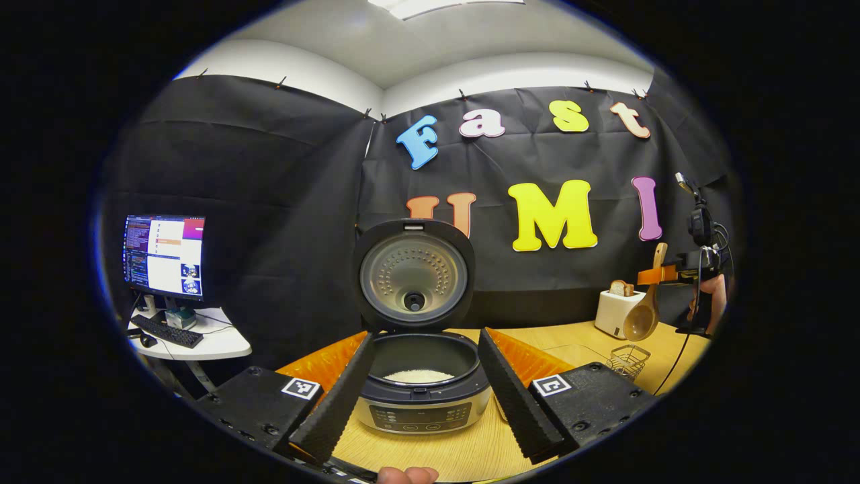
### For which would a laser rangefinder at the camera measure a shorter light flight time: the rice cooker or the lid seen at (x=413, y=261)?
the rice cooker

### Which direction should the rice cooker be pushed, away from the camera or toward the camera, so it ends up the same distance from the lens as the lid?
away from the camera

